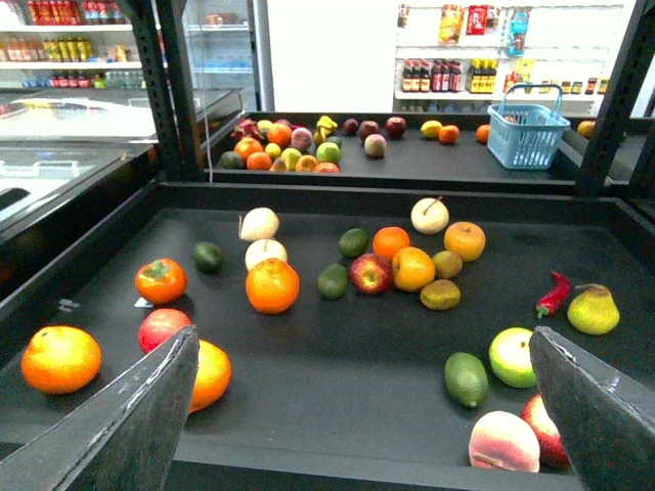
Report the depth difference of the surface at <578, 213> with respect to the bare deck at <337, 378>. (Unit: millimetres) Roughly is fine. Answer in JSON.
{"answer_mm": 395}
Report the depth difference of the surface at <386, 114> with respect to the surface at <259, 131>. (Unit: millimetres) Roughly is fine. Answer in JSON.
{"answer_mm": 254}
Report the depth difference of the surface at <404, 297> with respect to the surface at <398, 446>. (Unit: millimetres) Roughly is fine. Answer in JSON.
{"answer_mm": 258}
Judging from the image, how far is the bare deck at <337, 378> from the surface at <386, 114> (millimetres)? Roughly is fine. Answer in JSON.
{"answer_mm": 1534}
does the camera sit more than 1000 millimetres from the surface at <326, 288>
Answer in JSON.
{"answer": false}
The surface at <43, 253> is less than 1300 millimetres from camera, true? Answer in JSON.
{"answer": true}
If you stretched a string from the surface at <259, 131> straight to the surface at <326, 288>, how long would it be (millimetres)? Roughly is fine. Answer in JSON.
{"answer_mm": 1060}
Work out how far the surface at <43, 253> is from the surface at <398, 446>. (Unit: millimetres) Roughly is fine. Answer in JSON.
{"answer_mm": 722}
